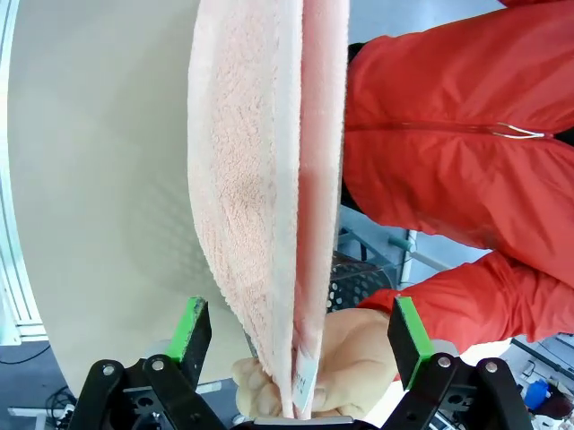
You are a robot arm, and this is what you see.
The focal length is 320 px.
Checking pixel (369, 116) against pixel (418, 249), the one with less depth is pixel (369, 116).
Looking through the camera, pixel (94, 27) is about 14.8 inches away.
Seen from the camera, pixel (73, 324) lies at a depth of 18.9 inches.
